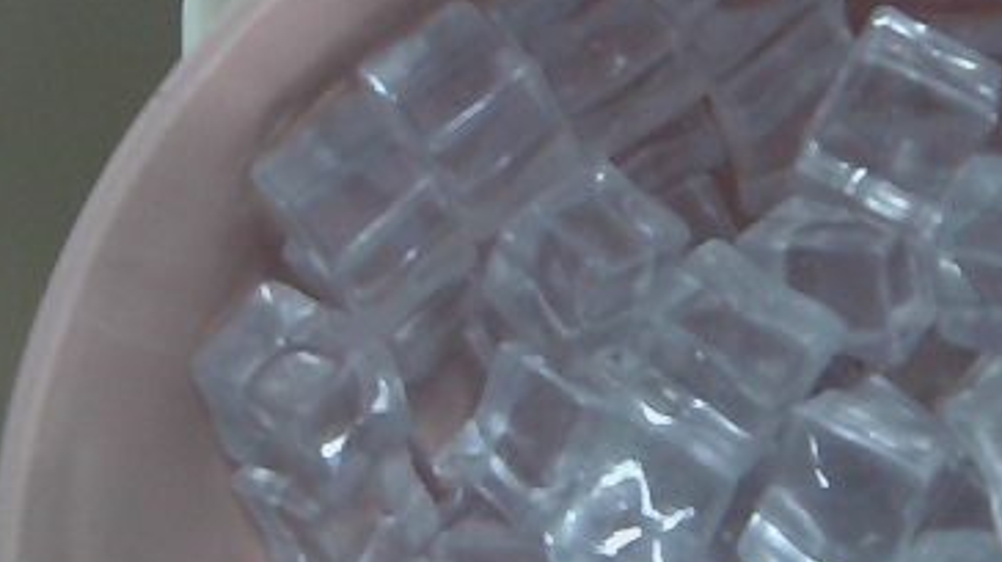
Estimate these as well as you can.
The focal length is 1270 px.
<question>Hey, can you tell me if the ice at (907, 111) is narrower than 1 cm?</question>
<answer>No.</answer>
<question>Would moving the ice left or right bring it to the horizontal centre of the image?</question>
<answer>left</answer>
